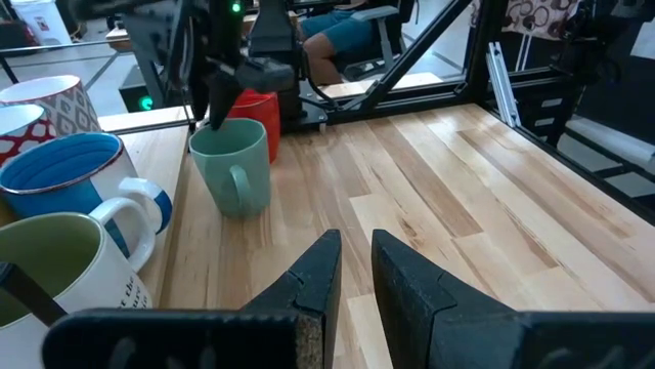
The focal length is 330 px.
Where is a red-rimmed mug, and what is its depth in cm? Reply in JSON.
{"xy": [55, 92], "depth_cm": 37.3}
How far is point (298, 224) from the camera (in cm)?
39.9
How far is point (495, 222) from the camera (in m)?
0.387
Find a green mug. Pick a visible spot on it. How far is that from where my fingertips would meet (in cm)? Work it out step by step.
Where the fingertips would meet: pixel (360, 245), depth: about 11.0 cm
Green mug: pixel (239, 190), depth: about 37.5 cm
Forward = object depth - fingertip depth = 37.5 - 11.0 = 26.5 cm
Right of the fingertips: about -11.2 cm
Down from the fingertips: about -1.6 cm
Straight-line distance = sqrt(forward^2 + right^2 + down^2) = sqrt(26.5^2 + (-11.2)^2 + (-1.6)^2) = 28.8 cm
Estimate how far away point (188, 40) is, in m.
0.286
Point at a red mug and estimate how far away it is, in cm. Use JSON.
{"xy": [28, 129], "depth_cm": 30.9}
